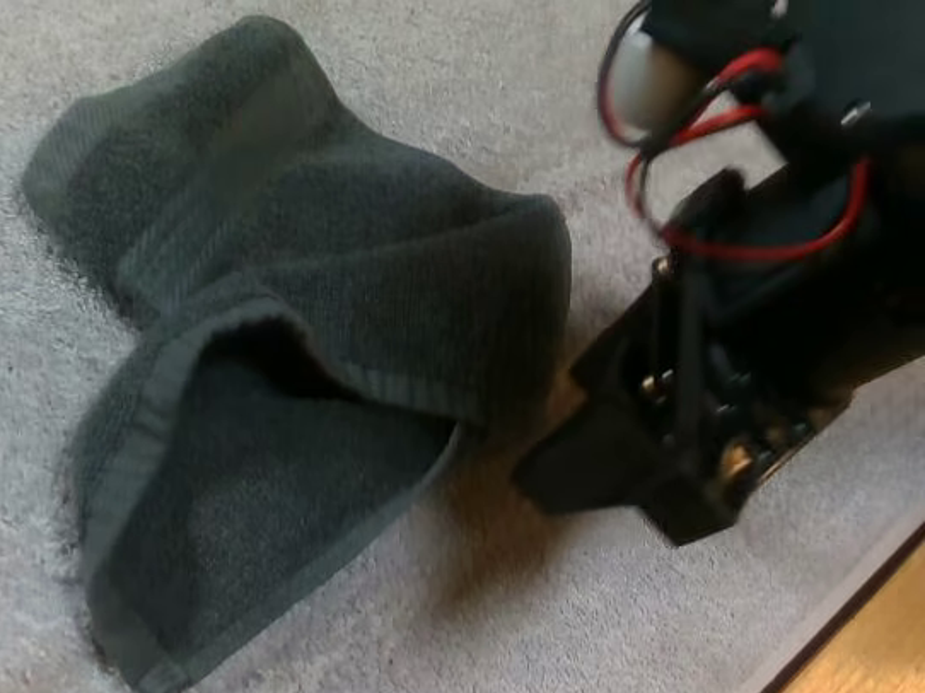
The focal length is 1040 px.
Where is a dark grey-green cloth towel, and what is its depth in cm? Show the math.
Location: (347, 308)
Edge pixels: (67, 112), (398, 513)
Apparent size = sqrt((398 - 67)^2 + (513 - 112)^2) = 520 px
Actual size ≈ 17.9 cm
Distance = focal length * actual size / apparent size = 1040 * 17.9 / 520 = 35.8 cm
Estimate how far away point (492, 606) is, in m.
0.35
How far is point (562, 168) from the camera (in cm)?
43.9
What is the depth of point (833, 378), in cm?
26.1
